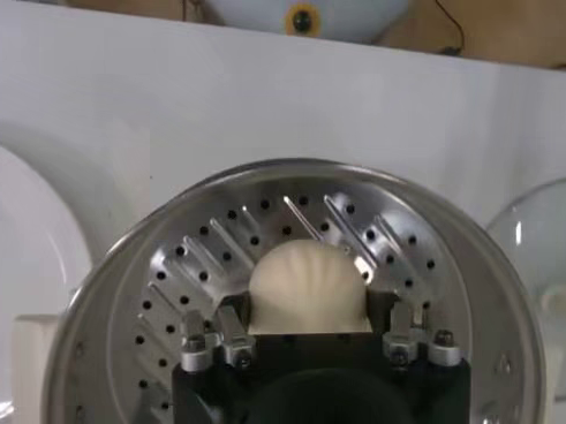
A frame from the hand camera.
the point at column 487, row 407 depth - 10 inches
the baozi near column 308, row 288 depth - 9 inches
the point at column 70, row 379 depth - 9 inches
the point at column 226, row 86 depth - 16 inches
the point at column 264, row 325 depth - 9 inches
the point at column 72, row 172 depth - 16 inches
